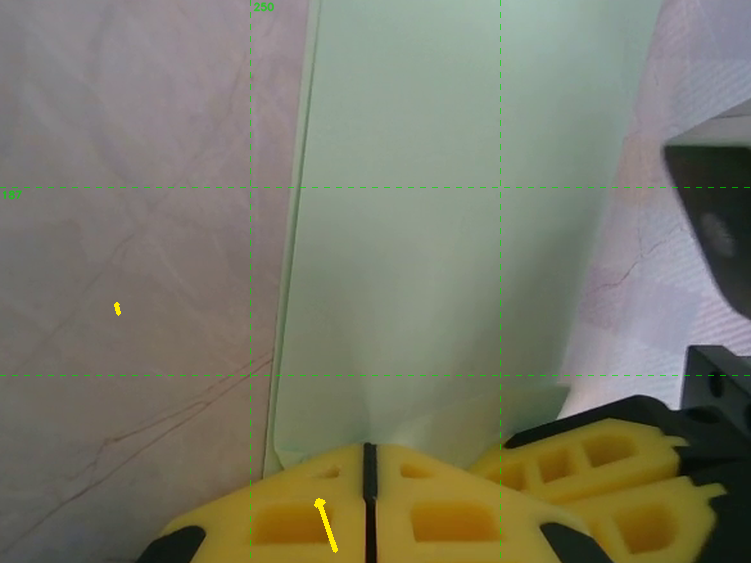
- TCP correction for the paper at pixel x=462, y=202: 1.7 centimeters right, 4.5 centimeters up
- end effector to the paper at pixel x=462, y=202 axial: 2.1 centimeters
